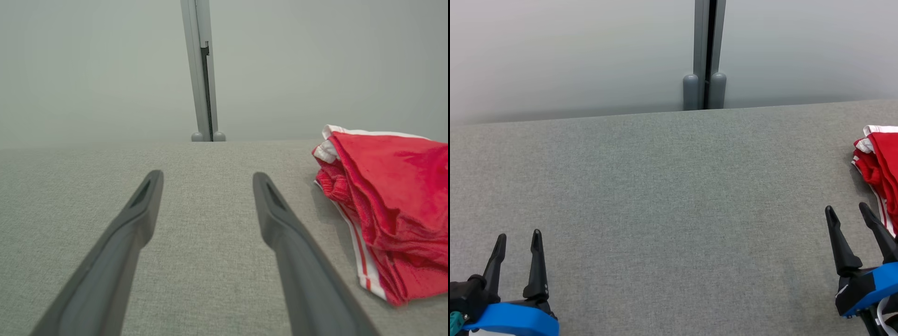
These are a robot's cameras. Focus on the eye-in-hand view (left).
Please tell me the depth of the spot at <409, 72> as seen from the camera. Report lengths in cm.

About 57 centimeters.

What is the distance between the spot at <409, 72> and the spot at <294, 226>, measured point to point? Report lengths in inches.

About 28 inches apart.

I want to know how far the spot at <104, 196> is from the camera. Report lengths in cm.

Its depth is about 30 centimeters.

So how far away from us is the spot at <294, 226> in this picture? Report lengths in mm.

Around 76 millimeters.

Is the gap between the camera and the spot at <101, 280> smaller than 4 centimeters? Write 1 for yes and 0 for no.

0

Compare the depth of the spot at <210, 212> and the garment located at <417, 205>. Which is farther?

My answer is the spot at <210, 212>.

